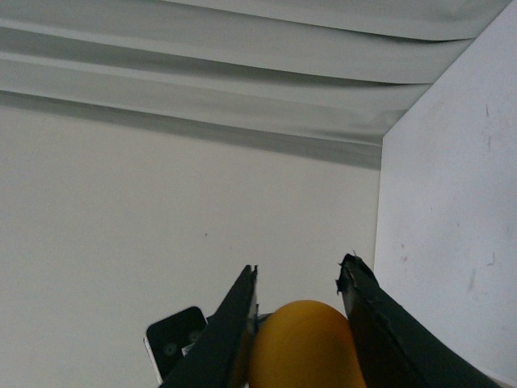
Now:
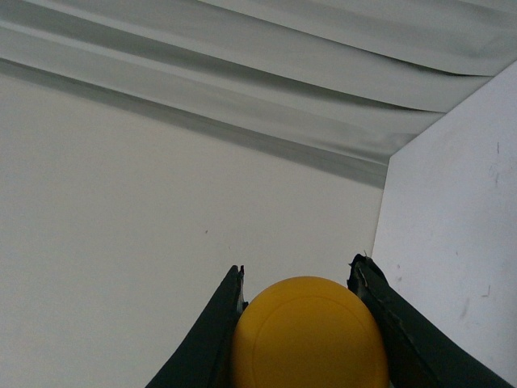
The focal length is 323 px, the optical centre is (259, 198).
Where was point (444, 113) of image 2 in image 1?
[431, 83]
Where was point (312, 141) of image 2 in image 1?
[302, 131]
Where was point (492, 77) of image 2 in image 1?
[473, 39]
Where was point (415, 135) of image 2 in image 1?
[405, 110]
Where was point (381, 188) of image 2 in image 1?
[378, 169]
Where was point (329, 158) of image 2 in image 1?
[321, 146]
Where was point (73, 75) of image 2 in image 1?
[56, 94]
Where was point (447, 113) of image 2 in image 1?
[433, 83]
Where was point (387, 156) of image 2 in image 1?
[380, 136]
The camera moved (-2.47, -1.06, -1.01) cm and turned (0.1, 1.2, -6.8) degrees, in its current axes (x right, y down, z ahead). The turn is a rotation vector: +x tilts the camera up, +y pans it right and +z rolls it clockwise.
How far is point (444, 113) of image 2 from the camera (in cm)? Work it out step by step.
Match in image 1: (431, 83)
Lens distortion: small
Corrected for the turn = (431, 83) rotated by (-0.1, -1.2, 6.8) degrees = (434, 105)
Parallax in x = 434 - 444 = -10 px
Pixels from centre = 434 - 259 = 175 px
Depth = (focal length * move right - pixels from centre * move ahead) / parallax = (323 * (-2.47) - 175 * (-1.01)) / (-10) = (-797.81 - (-176.75)) / (-10) = -621.06 / (-10) = 62.1 cm
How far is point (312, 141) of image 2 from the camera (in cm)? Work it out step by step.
Match in image 1: (302, 131)
Lens distortion: small
Corrected for the turn = (302, 131) rotated by (-0.1, -1.2, 6.8) degrees = (303, 137)
Parallax in x = 303 - 312 = -9 px, too small to triangulate
Depth ≈ 84.1 cm
